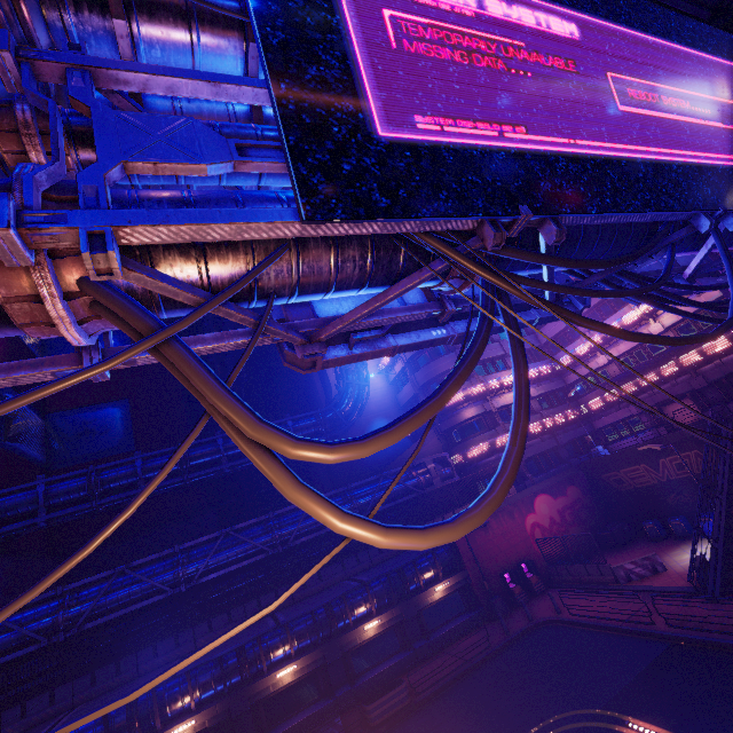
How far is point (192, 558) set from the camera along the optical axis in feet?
66.1

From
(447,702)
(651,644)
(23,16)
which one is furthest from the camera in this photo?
(447,702)

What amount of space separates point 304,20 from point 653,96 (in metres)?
6.35

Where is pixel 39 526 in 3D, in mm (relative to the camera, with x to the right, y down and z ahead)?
(-18541, 9059, 20781)

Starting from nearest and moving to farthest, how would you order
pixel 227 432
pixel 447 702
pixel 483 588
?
pixel 227 432 < pixel 447 702 < pixel 483 588

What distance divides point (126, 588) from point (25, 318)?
2065 centimetres

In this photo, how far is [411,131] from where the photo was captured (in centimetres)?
407

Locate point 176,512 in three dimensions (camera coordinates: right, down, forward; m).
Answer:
(-16.29, 12.55, 31.50)

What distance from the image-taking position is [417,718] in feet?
53.6

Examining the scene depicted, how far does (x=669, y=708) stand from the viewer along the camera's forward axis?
11422 mm

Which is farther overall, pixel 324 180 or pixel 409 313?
pixel 409 313

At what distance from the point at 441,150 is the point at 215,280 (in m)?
2.92

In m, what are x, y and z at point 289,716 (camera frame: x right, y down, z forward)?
(-4.01, 18.15, 19.02)

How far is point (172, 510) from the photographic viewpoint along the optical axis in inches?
1240

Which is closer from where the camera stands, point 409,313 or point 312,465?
point 409,313

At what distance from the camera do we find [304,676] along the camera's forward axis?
20.0 metres

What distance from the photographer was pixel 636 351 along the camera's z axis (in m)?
30.3

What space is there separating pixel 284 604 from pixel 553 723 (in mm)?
13720

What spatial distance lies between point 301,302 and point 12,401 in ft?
11.2

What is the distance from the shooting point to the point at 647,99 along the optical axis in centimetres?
632

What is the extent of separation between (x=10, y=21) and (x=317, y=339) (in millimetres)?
4787

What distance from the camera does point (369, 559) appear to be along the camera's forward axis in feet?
76.0

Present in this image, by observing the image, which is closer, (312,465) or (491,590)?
(491,590)
